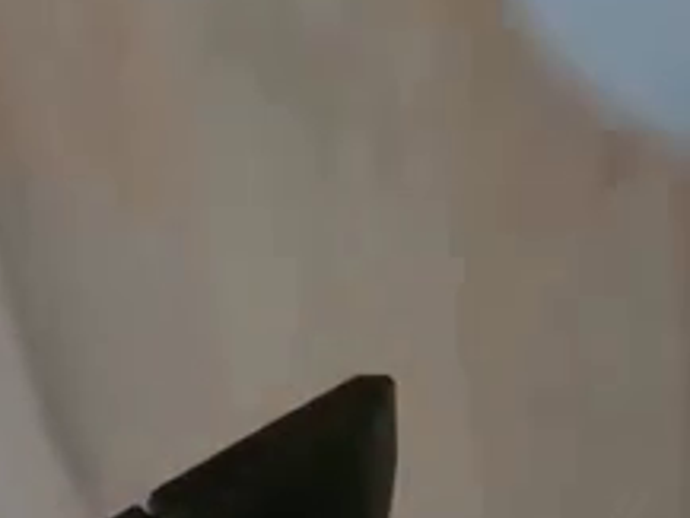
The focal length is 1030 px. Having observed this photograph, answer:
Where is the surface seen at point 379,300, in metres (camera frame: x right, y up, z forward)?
(0.006, -0.007, 0.169)

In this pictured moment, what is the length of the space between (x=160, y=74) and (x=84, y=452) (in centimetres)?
8.0

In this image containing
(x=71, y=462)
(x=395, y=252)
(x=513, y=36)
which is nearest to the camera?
(x=513, y=36)

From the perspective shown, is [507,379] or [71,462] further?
[71,462]

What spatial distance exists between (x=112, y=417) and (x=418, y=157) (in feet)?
0.266

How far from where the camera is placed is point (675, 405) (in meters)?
0.162

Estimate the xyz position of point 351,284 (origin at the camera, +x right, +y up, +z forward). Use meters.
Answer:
(0.002, -0.004, 0.170)

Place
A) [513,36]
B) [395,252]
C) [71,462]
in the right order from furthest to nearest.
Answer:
[71,462]
[395,252]
[513,36]

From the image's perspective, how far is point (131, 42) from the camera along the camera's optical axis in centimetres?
16.1

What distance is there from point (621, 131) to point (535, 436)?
0.058 m

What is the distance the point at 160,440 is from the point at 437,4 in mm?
99

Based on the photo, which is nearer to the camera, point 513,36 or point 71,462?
point 513,36

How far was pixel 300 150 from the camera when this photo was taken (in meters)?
0.161

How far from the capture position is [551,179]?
0.491ft

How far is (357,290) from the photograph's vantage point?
0.170 m

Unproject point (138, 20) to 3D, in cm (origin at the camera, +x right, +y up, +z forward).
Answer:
(-2.9, 3.5, 15.9)

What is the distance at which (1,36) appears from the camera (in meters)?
0.167

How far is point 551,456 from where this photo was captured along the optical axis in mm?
174

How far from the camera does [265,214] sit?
168 millimetres

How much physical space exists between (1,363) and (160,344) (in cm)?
3.2

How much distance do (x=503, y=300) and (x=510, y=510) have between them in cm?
4.4

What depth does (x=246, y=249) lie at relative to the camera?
0.567 ft
